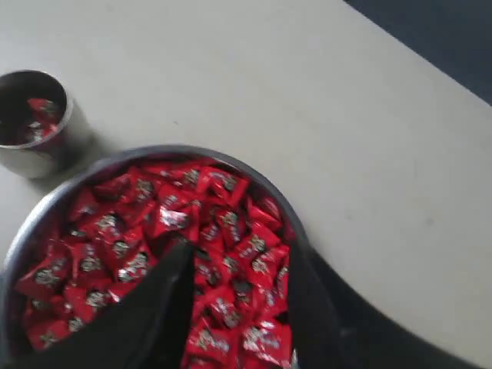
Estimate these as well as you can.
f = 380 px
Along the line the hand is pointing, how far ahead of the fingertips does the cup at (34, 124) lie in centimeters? 20.1
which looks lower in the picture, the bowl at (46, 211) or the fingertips The fingertips
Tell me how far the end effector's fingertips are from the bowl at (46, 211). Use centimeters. 22.5
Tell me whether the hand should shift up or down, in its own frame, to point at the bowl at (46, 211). down
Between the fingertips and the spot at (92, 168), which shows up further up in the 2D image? The spot at (92, 168)
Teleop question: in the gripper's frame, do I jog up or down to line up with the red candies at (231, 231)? down
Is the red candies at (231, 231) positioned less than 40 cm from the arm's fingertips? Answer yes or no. Yes
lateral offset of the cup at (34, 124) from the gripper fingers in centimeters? 16.6 left
